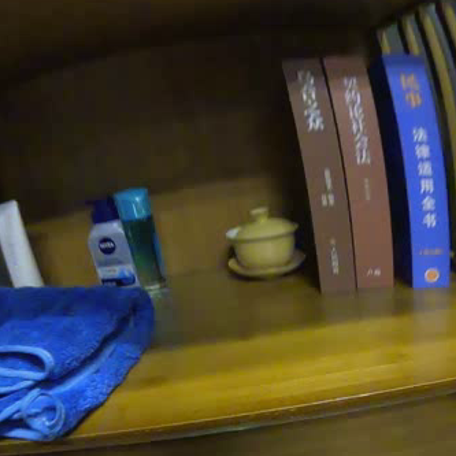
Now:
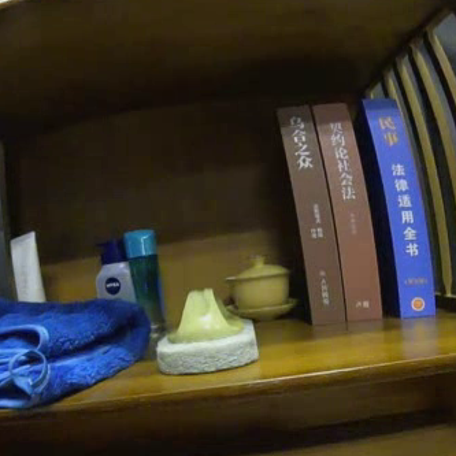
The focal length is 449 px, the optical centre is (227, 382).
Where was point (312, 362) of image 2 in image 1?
[324, 374]
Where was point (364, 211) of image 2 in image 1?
[380, 177]
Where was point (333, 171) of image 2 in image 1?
[347, 133]
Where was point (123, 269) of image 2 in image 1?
[117, 228]
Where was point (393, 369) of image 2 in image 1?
[406, 391]
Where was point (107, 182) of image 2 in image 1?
[89, 133]
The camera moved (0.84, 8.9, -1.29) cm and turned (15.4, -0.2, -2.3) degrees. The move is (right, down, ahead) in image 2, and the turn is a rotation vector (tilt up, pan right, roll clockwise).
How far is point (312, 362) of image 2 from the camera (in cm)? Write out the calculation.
Match in image 1: (324, 374)
Lens distortion: small
Corrected for the turn = (324, 374) rotated by (-15.4, 0.2, 2.3) degrees = (327, 501)
Disparity in y = 501 - 362 = 139 px
Pixels from centre = 501 - 382 = 119 px
Depth = (focal length × move down - pixels from centre × move ahead) / disparity = (449 × 8.9 - 119 × (-1.29)) / 139 = (3996.1 - (-153.51)) / 139 = 4149.61 / 139 = 29.9 cm
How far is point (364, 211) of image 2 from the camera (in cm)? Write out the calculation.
Match in image 1: (380, 177)
Lens distortion: too large to triangulate
Depth ≈ 40.1 cm
